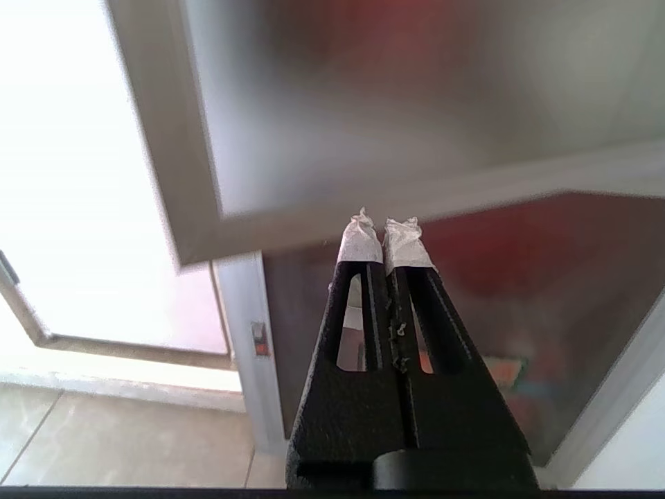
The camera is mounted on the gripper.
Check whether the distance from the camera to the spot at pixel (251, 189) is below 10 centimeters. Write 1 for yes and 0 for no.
0
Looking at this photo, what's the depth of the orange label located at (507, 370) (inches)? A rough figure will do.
about 27 inches
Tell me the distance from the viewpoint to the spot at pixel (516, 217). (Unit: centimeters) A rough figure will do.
about 53 centimeters
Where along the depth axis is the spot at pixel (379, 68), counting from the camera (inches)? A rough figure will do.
about 9 inches
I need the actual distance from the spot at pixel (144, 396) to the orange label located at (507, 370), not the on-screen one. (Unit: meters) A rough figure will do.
about 0.99 meters
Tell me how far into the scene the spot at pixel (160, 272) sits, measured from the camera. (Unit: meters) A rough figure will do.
about 0.98 meters
